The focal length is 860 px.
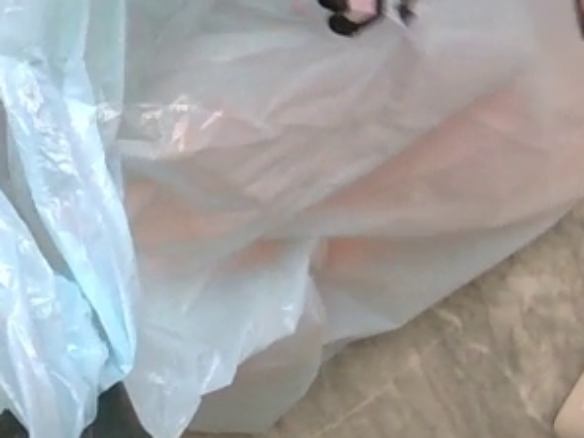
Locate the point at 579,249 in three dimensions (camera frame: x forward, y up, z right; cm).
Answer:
(34.7, -1.2, 10.4)

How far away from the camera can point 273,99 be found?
0.18m

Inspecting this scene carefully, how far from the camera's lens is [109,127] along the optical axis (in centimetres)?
12.1

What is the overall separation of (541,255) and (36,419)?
0.891 ft

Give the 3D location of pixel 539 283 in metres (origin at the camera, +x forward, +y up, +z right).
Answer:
(0.341, -0.024, 0.089)

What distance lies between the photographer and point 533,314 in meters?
0.34

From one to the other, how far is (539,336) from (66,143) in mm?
262

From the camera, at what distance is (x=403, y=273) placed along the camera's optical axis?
28.8cm

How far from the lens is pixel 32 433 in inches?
3.79

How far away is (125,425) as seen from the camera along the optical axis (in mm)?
104

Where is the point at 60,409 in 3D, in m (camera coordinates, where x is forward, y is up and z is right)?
(0.101, -0.023, -0.028)

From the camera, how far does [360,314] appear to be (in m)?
0.29

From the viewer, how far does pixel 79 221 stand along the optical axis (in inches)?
4.41

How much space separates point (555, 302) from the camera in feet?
1.12
